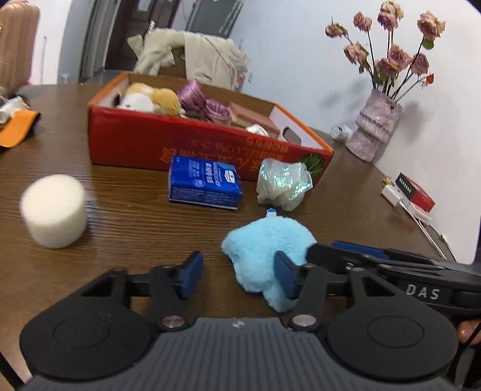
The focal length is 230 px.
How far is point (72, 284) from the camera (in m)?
0.12
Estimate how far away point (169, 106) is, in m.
0.34
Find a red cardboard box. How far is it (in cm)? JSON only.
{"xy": [122, 137], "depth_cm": 20.9}
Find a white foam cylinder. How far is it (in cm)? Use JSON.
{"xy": [52, 204], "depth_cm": 12.5}
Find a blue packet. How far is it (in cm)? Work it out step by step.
Pixel: (196, 181)
Edge pixels: (168, 177), (239, 187)
Size in pixels = sqrt((239 - 168)^2 + (187 - 177)^2) = 72 px
Actual size ≈ 7.3 cm
Distance = focal length * actual size / size in pixels = 230 * 7.3 / 72 = 23.3 cm
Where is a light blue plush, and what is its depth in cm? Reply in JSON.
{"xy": [251, 246], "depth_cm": 17.1}
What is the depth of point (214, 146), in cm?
24.8
